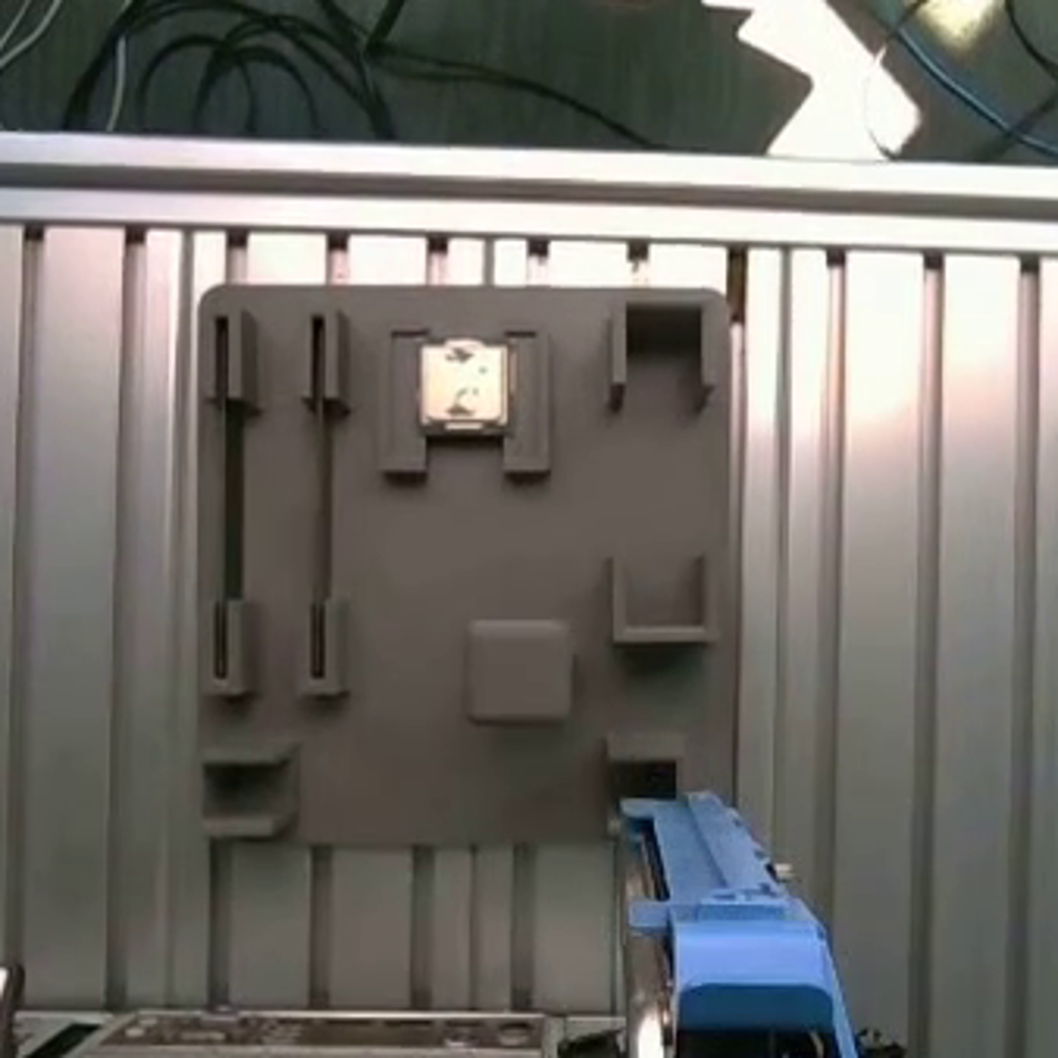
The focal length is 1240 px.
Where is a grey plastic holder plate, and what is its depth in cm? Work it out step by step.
Position in the image: (467, 574)
Edge pixels: (467, 289), (467, 843)
Size in pixels = 843 - 289 = 554 px
Real size ≈ 21.4 cm
Distance = focal length · real size / size in pixels = 1240 · 21.4 / 554 = 47.9 cm
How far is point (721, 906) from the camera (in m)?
0.156
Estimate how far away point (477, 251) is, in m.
0.488
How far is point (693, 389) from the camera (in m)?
0.483
